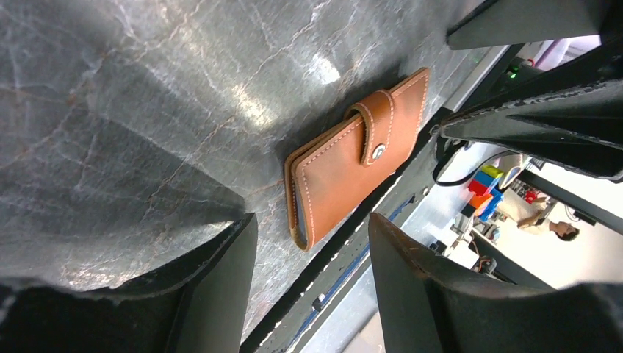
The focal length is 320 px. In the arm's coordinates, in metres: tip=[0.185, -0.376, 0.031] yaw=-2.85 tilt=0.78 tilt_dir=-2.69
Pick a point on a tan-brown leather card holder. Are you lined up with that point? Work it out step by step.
Tan-brown leather card holder: at (342, 165)
Going straight down, the gripper lands at: (299, 206)
Offset right in the picture ≈ 0.030 m
Offset up in the picture ≈ 0.009 m
Picture right, in the arm's axes = (cos(yaw), sin(yaw)) = (cos(-2.85), sin(-2.85)) = (-0.958, -0.287)
Picture up, in the arm's axes = (-sin(yaw), cos(yaw)) = (0.287, -0.958)
Move = offset right × picture right + offset up × picture up = 0.030 × (-0.958, -0.287) + 0.009 × (0.287, -0.958) = (-0.026, -0.017) m
Goal = tip + move = (0.185, -0.376) + (-0.026, -0.017) = (0.159, -0.393) m
Distance to move = √((-0.026)² + (-0.017)²) = 0.031 m
Lined up (within 0.02 m)? 0.031 ≥ 0.02, so no
